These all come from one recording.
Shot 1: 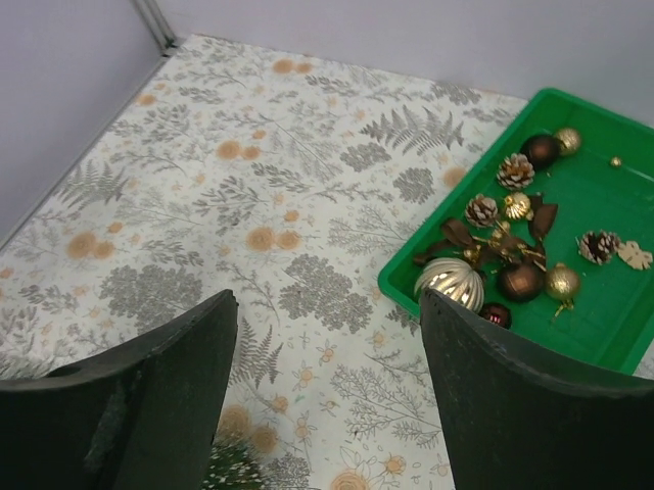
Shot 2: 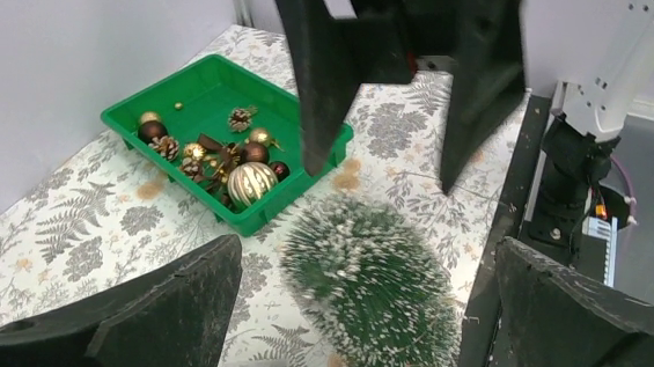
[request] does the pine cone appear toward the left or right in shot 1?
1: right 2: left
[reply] 1
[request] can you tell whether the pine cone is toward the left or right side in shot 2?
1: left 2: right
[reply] 1
